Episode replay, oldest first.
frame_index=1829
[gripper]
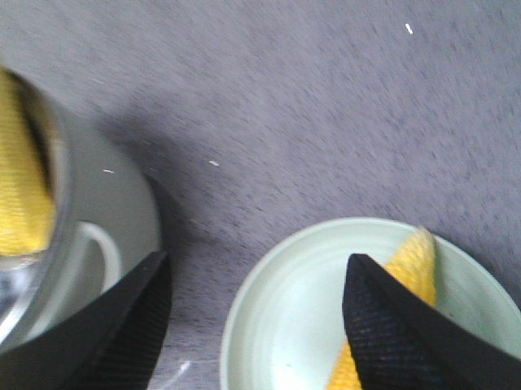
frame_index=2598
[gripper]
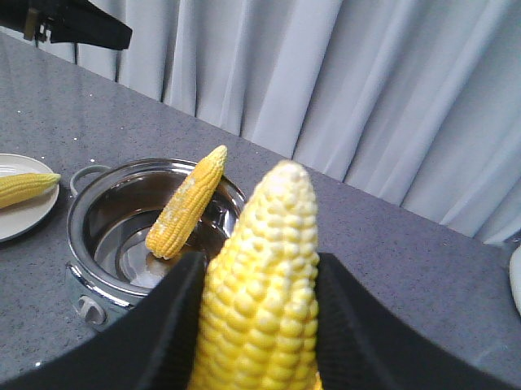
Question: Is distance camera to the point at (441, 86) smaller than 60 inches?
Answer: yes

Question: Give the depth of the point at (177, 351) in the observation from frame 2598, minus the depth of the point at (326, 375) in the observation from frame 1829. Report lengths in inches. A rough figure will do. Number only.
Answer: -8

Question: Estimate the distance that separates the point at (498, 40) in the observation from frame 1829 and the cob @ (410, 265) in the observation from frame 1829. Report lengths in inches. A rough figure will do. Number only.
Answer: 9

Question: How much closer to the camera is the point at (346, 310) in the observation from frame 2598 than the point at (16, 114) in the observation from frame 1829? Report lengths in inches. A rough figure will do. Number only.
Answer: 8

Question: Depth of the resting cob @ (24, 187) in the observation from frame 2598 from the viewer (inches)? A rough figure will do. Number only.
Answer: 25

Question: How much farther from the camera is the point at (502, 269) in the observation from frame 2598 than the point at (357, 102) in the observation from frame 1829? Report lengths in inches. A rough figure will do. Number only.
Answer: 15

